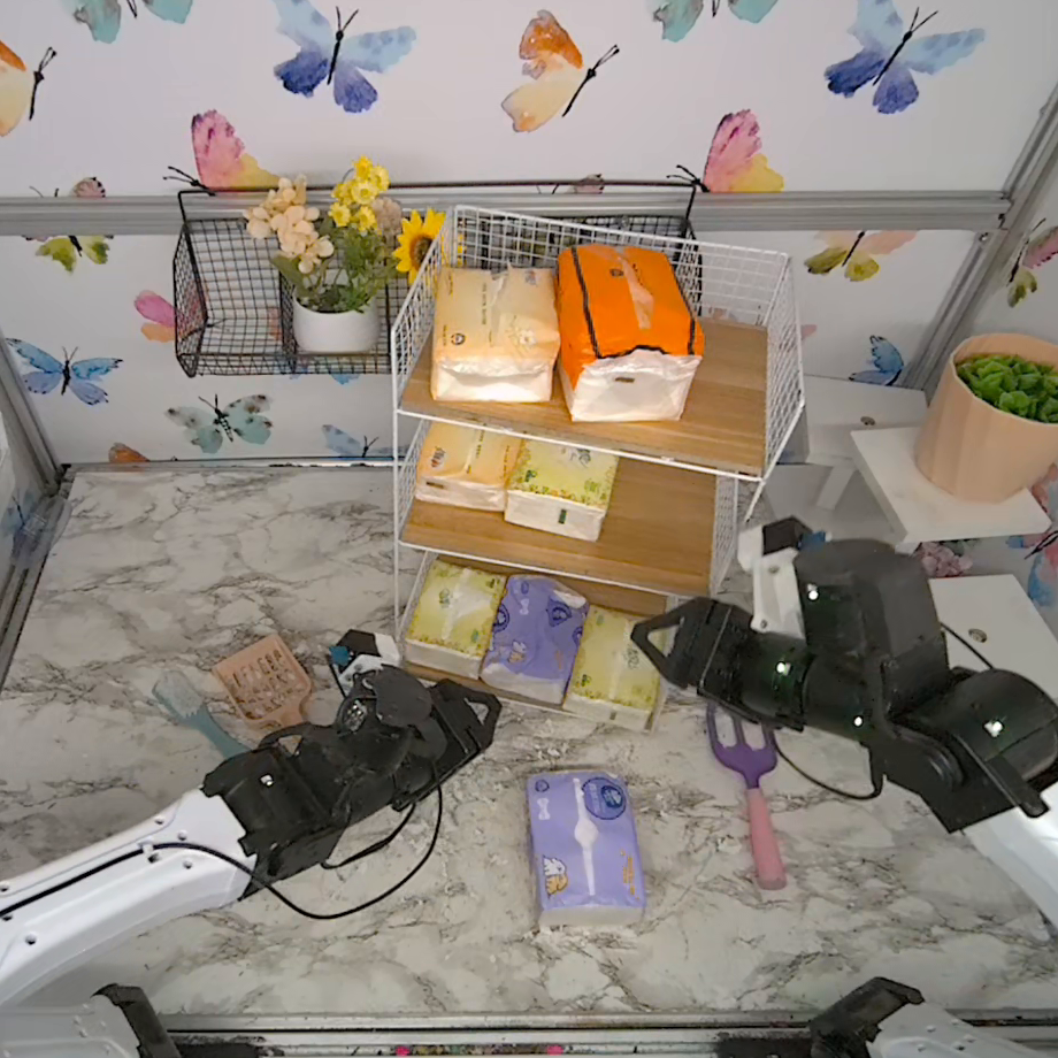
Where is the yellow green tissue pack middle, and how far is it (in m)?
(550, 488), 0.800 m
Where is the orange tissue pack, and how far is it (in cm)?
(628, 340), 65.6 cm
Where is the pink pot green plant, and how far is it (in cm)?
(1004, 414), 78.8 cm
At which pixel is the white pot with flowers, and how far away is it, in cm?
(347, 243), 86.7 cm
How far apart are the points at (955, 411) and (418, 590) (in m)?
0.57
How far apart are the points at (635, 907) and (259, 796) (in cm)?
42.4
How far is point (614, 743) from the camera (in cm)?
96.4
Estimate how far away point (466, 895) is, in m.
0.86
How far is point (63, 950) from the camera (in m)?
0.46
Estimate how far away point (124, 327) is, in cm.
107.9
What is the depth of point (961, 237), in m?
0.99
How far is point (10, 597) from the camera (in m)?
1.16
